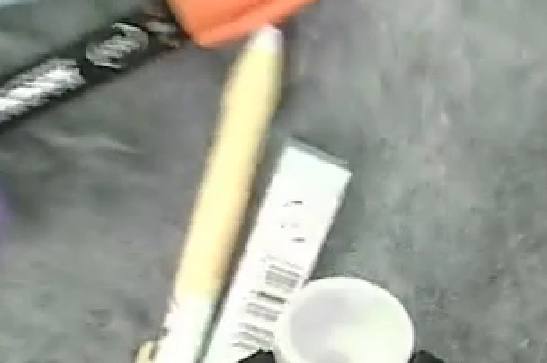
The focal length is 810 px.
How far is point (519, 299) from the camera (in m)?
0.215
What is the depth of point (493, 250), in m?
0.211
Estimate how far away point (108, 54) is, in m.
0.181
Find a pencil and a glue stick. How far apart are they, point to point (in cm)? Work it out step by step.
Pencil: at (256, 74), depth ≈ 18.5 cm
Glue stick: at (344, 335), depth ≈ 13.0 cm
Difference across the image ≈ 5.9 cm
Depth difference = 18.5 - 13.0 = 5.5 cm
Straight-line distance = √(difference across the image² + depth difference²) = √(5.9² + 5.5²) = 8.1 cm
